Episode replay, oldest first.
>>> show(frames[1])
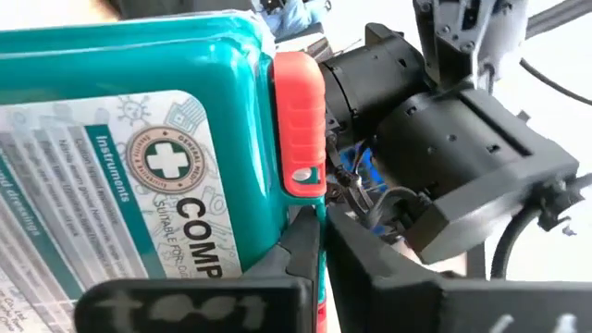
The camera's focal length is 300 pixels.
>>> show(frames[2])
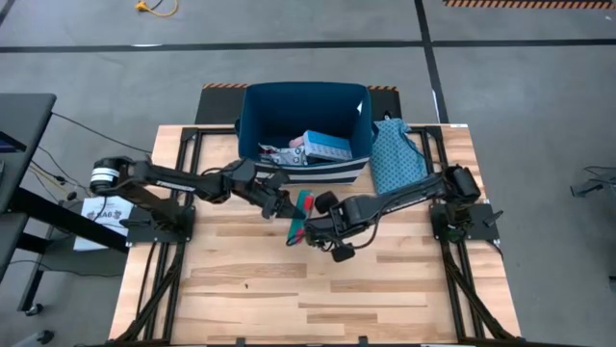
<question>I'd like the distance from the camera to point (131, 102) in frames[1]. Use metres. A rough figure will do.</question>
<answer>0.06</answer>
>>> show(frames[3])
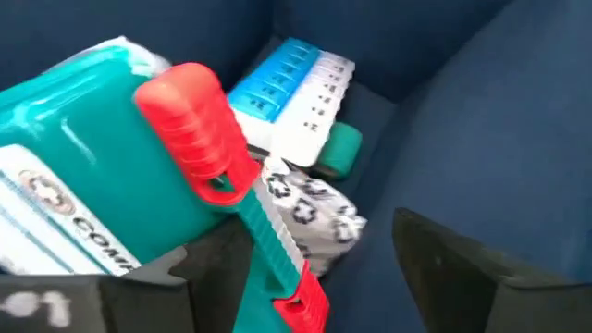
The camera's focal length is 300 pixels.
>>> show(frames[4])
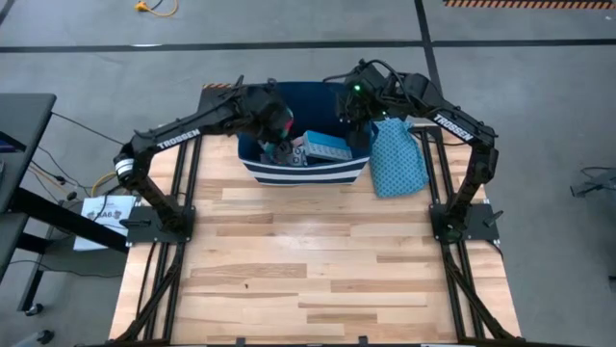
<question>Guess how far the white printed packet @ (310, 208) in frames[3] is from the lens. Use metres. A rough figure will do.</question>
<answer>0.25</answer>
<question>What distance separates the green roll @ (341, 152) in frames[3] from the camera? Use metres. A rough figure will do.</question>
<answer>0.32</answer>
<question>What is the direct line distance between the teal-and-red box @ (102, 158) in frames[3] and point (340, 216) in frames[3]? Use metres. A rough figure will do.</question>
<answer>0.22</answer>
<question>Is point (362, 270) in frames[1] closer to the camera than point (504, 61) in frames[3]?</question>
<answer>Yes.</answer>
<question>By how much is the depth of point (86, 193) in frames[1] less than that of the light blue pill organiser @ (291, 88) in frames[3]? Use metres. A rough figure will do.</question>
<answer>0.21</answer>
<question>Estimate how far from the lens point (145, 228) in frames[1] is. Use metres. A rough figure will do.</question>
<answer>0.08</answer>
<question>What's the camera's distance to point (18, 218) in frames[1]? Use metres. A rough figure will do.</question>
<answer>0.08</answer>
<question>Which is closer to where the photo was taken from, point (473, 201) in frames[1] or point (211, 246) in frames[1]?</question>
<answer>point (211, 246) in frames[1]</answer>
